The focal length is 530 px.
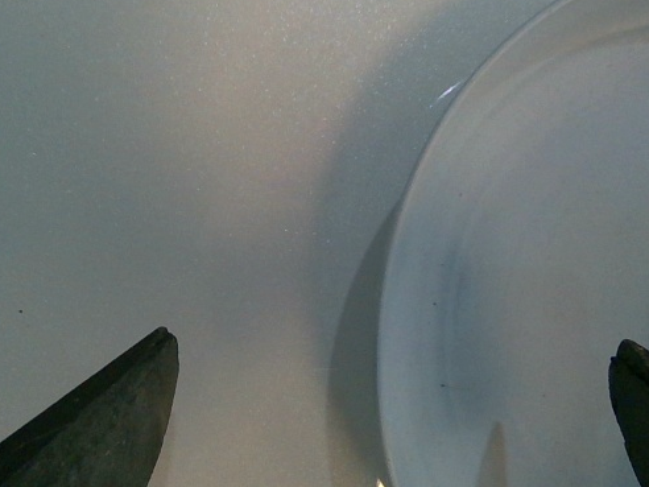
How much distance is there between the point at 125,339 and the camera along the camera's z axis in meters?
0.14

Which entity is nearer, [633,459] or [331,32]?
[633,459]

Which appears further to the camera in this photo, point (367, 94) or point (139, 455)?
point (367, 94)

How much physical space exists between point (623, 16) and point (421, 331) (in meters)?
0.10

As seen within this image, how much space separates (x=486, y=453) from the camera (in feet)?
0.45

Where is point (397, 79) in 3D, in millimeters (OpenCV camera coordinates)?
(21, -47, 151)

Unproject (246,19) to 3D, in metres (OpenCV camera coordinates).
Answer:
(-0.022, -0.064, 0.150)

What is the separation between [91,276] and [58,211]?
20 mm

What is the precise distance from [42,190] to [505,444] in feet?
0.47

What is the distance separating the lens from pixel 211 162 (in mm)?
148

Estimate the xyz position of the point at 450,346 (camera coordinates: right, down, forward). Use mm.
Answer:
(33, 27, 138)

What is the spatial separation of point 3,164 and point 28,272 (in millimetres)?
30

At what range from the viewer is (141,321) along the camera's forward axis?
0.474 ft

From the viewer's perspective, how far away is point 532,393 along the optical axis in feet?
0.46

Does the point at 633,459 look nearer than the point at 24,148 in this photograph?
Yes

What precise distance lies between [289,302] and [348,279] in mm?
18

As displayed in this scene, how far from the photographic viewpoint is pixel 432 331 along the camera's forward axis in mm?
136

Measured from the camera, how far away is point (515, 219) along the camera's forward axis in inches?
5.52

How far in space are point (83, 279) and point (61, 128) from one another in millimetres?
42

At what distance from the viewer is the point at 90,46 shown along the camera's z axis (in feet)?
0.48

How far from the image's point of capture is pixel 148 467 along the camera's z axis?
0.09 m
